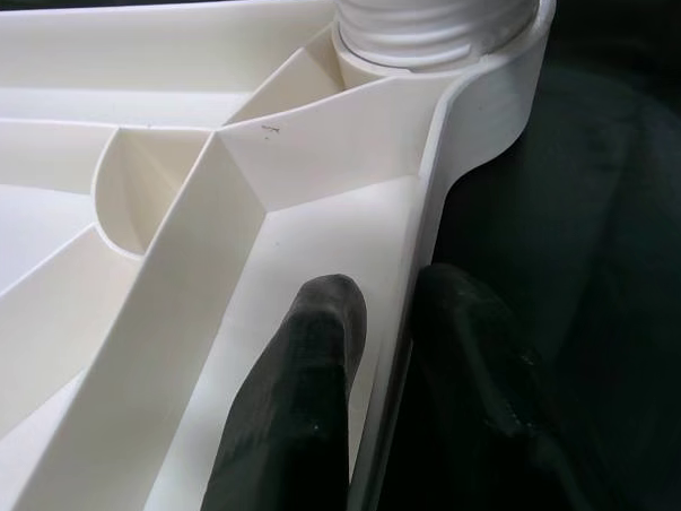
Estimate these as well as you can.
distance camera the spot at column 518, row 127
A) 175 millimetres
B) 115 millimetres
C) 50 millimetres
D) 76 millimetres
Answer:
B) 115 millimetres
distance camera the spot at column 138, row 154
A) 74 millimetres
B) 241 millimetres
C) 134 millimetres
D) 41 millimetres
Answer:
C) 134 millimetres
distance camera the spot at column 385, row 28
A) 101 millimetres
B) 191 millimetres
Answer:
A) 101 millimetres
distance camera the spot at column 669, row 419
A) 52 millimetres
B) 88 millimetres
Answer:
B) 88 millimetres
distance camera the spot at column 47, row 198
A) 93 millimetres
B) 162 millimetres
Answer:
B) 162 millimetres
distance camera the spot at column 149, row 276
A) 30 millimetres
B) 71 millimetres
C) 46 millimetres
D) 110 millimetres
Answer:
D) 110 millimetres
